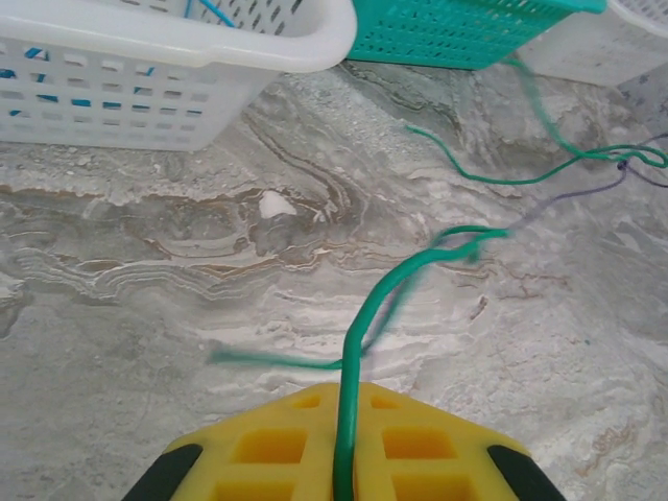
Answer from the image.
Which way, left or right, is the wrong direction to pan the camera to centre the teal basket at pixel (446,33)?
Left.
Facing the lens head-on, would the white basket at pixel (121,73) be off to your right or left?
Right.
If this photo were flipped left to right, which half would the part of the teal basket at pixel (446,33) appear in, left or right?
Left.
